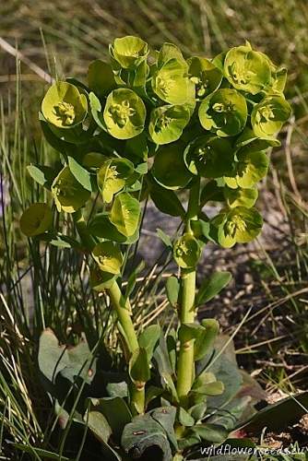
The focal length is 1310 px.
**Please work out how wide the green flower cluster is. (Unit: meters) Leave out the unit.**
0.120

**To pick up the flower head near (64,105), how wide is it across? (Unit: meters) Leave out the unit.**
0.019

**So how far away from us is the green leaf near (165,367) in this picture? (Unit: meters) Leave out the unit.**
0.615

